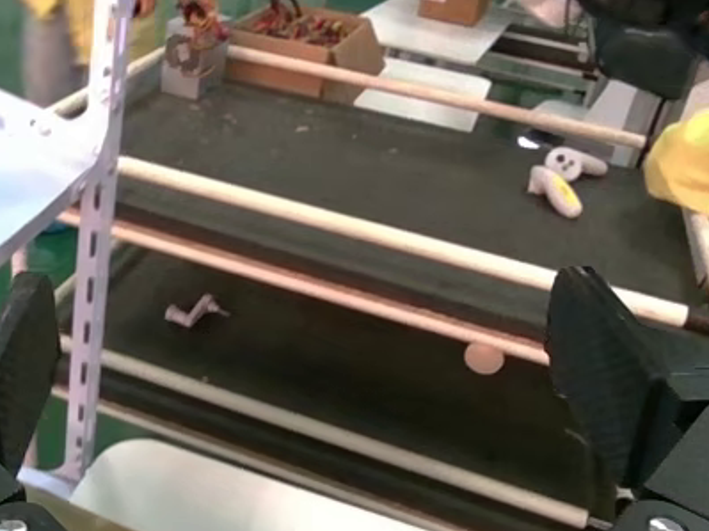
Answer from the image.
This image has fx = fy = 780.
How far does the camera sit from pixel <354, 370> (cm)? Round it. 139 centimetres
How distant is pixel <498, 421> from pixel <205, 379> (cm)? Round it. 50 centimetres
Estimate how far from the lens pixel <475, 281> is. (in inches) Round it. 42 inches
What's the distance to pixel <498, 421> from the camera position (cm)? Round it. 135 centimetres
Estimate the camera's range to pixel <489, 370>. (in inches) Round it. 58 inches
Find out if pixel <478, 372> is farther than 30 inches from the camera yes
